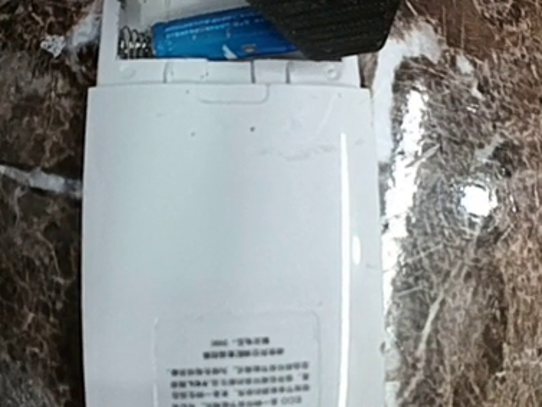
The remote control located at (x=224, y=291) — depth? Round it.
The camera is 8 centimetres from the remote control located at (x=224, y=291).
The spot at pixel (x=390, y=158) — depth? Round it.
The camera is 11 centimetres from the spot at pixel (x=390, y=158).
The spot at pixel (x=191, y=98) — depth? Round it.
The camera is 9 centimetres from the spot at pixel (x=191, y=98).
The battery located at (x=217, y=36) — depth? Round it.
The camera is 9 centimetres from the battery located at (x=217, y=36).
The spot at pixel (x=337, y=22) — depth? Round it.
The camera is 8 centimetres from the spot at pixel (x=337, y=22).
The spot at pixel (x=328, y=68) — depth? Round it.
The camera is 9 centimetres from the spot at pixel (x=328, y=68).
